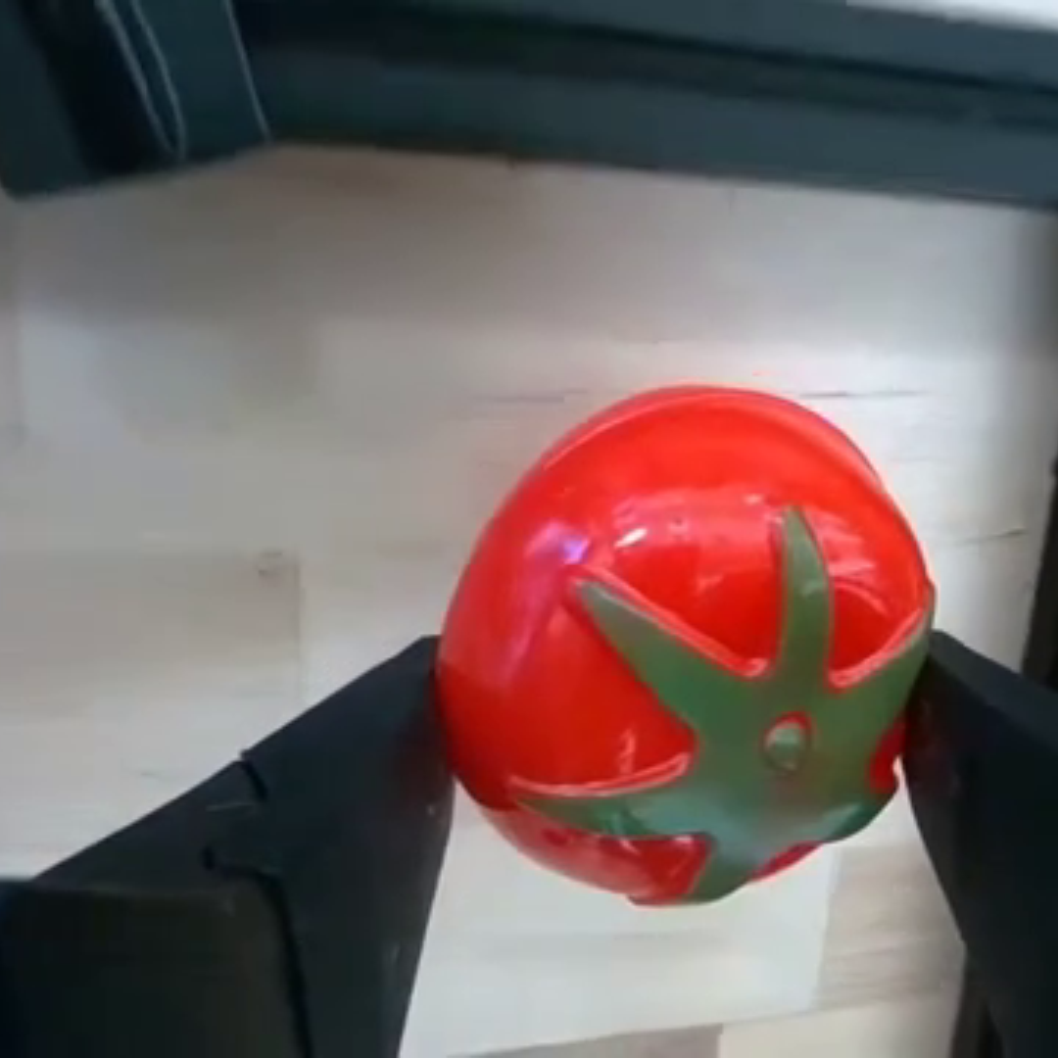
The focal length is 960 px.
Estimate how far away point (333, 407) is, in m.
0.127
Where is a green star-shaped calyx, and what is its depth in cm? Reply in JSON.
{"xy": [771, 792], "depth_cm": 8.9}
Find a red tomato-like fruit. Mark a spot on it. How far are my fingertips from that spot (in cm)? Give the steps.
Where the fingertips would meet: at (697, 689), depth ≈ 10.9 cm
Red tomato-like fruit: at (686, 627), depth ≈ 8.4 cm
Forward = object depth − fingertip depth = 8.4 − 10.9 = -2.5 cm
Right of the fingertips ≈ -0.3 cm
Down from the fingertips ≈ -1.0 cm
Distance = √(forward² + right² + down²) = √((-2.5)² + (-0.3)² + (-1.0)²) = 2.7 cm
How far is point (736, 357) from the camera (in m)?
0.137
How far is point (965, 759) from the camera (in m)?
0.087
